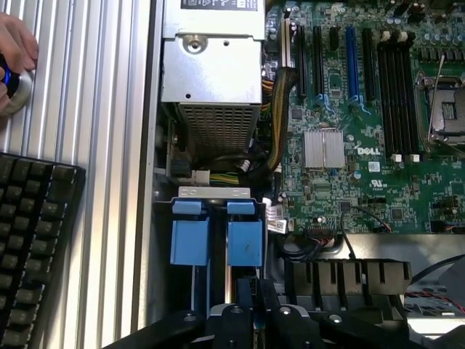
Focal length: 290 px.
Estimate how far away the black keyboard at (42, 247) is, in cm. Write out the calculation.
Real size: about 17.7 cm
Opposite edges: (42, 161), (42, 330)
Size in pixels = 330 - 161 = 169 px
Depth = focal length * real size / size in pixels = 290 * 17.7 / 169 = 30.4 cm
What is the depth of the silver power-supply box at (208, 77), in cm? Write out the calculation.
Real size: about 6.1 cm
Opposite edges: (162, 76), (261, 79)
Size in pixels = sqrt((261 - 162)^2 + (79 - 76)^2) = 99 px
Depth = focal length * real size / size in pixels = 290 * 6.1 / 99 = 17.9 cm
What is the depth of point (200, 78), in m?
0.178
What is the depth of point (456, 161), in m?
0.325
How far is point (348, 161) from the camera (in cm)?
32.1
